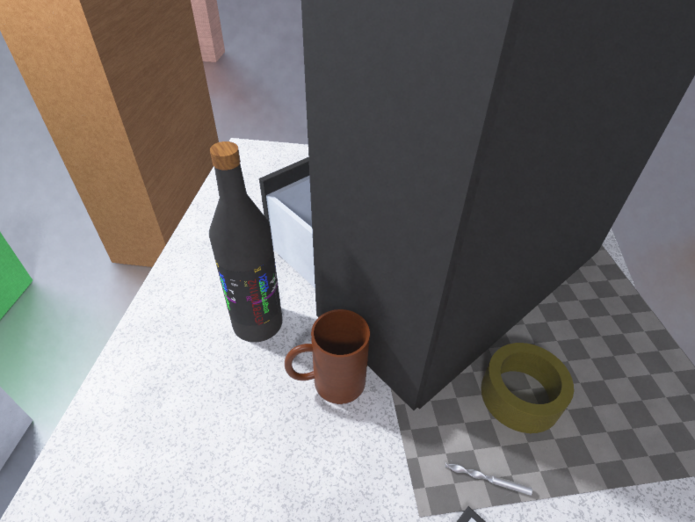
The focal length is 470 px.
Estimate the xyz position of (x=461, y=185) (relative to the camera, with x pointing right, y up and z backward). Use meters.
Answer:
(0.089, 0.059, -0.363)

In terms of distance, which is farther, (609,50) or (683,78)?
(683,78)

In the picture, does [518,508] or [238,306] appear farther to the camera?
[238,306]

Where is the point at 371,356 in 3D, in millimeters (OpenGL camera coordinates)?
(32, -130, -635)

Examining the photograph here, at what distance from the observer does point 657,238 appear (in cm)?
200.7

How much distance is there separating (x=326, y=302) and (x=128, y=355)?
11.47 inches

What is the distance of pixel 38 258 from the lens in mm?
1857

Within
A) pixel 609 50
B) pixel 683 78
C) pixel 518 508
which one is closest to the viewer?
pixel 609 50

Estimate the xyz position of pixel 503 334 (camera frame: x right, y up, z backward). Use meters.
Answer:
(0.234, -0.110, -0.699)

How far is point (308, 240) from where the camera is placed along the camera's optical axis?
0.68 m

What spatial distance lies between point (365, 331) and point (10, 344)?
1.53 meters

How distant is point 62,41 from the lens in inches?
48.39

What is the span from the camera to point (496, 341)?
69.3 centimetres

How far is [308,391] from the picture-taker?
2.069 ft

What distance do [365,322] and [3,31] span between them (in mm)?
1326

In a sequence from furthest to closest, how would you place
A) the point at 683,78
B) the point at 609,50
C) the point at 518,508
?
the point at 683,78, the point at 518,508, the point at 609,50

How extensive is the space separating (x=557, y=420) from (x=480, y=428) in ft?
0.33

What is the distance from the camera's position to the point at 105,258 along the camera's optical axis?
1.86m

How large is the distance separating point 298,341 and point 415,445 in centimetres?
22.1

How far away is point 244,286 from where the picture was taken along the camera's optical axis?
59.9 centimetres

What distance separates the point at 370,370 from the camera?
0.66m

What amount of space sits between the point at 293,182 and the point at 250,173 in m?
0.28
